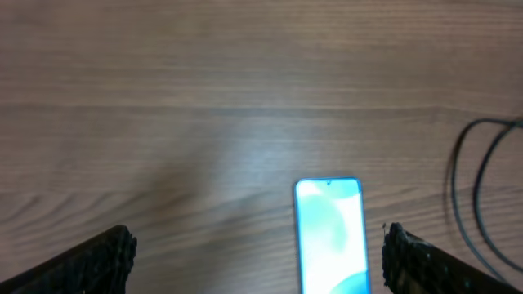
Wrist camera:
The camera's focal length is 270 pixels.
1. In 3D, how far are the fingertips from the phone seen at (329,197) in inches?
8.2 inches
